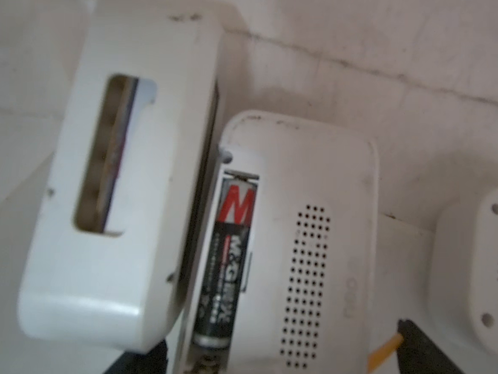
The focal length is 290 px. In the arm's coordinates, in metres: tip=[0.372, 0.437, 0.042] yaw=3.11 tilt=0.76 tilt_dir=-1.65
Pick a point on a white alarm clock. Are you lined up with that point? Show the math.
White alarm clock: at (315, 227)
Spot straight below the gripper: (280, 338)
Gap right in the image ≈ 0.008 m
Gap up in the image ≈ 0.031 m
Image right, in the arm's axes = (cos(yaw), sin(yaw)) = (cos(3.11), sin(3.11)) = (-1.000, 0.032)
Image up, in the arm's axes = (-sin(yaw), cos(yaw)) = (-0.032, -1.000)
Move = gap right × image right + gap up × image up = 0.008 × (-1.000, 0.032) + 0.031 × (-0.032, -1.000) = (-0.009, -0.031) m
Goal = tip + move = (0.372, 0.437) + (-0.009, -0.031) = (0.363, 0.406) m
Length of the move = √((-0.009)² + (-0.031)²) = 0.032 m
Lined up (within 0.02 m)? 0.032 ≥ 0.02, so no
